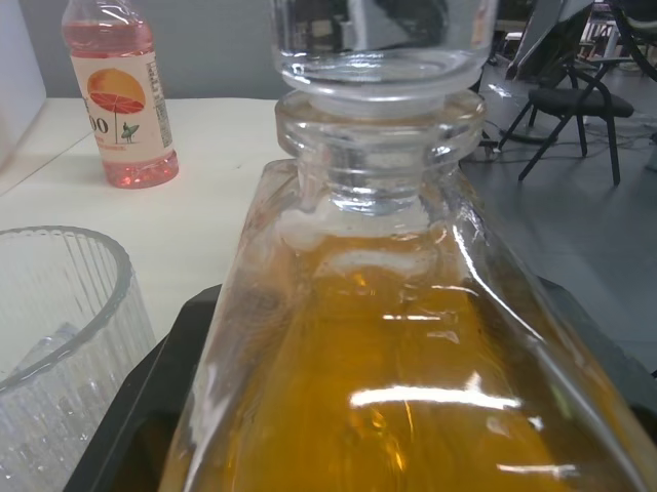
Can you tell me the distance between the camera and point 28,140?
430mm

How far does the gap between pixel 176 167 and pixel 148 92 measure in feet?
0.221

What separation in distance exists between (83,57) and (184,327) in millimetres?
321

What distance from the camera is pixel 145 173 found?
0.338m

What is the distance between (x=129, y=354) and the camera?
9.9 cm

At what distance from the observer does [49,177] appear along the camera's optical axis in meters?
0.362

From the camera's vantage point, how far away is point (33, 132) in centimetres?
45.2

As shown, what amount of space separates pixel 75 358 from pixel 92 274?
1.79 inches

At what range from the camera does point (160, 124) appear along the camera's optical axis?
1.083 feet

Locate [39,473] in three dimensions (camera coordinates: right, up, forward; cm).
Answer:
(-6.2, -4.9, 8.5)

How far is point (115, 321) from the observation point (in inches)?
3.65

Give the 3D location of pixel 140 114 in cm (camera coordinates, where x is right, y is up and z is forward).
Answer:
(-14.8, 10.1, 31.6)

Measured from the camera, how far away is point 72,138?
0.442 m

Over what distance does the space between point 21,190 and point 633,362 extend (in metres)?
0.418

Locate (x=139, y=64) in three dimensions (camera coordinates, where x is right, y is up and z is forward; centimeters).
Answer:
(-14.3, 13.5, 30.3)

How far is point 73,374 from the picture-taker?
0.084 metres
